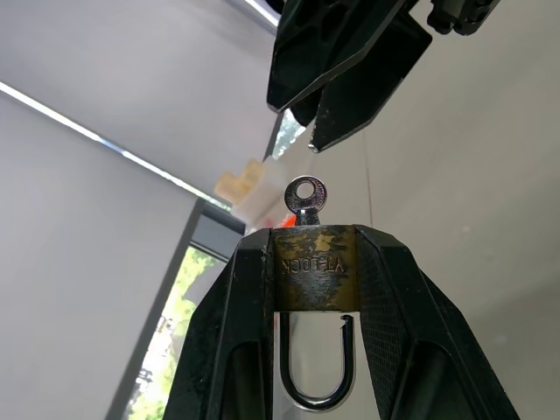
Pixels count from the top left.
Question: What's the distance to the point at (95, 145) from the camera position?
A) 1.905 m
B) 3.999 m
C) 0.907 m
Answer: C

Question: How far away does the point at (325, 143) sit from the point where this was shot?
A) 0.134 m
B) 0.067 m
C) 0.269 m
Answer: A

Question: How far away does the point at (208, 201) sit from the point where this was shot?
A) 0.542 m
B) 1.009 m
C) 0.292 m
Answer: B

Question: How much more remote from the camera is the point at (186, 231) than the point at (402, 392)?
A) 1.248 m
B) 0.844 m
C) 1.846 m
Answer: B

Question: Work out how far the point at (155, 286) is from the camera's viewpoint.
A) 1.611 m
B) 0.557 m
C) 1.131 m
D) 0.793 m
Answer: D

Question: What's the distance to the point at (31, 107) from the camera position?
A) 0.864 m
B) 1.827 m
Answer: A

